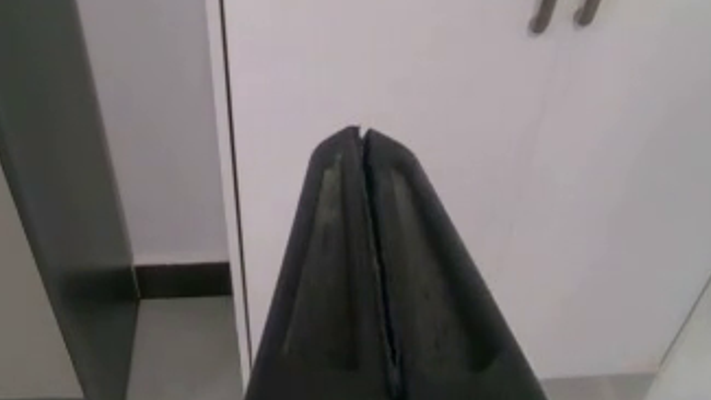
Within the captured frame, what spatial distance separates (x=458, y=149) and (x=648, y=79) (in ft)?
0.496

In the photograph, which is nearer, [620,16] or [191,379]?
[620,16]

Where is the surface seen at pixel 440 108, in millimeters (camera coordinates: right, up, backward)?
(64, 70, -547)

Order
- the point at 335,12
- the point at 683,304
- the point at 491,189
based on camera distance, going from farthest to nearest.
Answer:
the point at 683,304 → the point at 491,189 → the point at 335,12

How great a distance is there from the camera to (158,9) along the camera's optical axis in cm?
73.3

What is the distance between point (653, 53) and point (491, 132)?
0.129 m

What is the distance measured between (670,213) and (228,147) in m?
0.401

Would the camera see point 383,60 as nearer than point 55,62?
Yes

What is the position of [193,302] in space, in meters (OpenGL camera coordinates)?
(-0.236, -0.149, -1.026)

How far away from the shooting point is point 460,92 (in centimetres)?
54.0

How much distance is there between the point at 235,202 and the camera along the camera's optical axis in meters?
0.583

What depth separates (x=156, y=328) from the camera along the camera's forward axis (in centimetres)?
99.0

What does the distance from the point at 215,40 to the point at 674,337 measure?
0.595 meters

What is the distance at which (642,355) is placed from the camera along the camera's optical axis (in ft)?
2.697

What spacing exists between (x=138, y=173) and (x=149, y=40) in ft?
0.637

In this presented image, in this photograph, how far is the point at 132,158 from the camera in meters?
0.861

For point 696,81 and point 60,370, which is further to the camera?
point 60,370

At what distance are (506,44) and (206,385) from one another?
2.047 ft

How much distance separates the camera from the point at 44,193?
621 mm

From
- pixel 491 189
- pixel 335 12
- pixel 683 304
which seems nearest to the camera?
pixel 335 12

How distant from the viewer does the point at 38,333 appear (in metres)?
0.678

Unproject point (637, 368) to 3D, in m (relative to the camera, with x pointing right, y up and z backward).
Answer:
(0.320, -0.192, -0.838)

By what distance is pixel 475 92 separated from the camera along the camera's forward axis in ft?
1.777
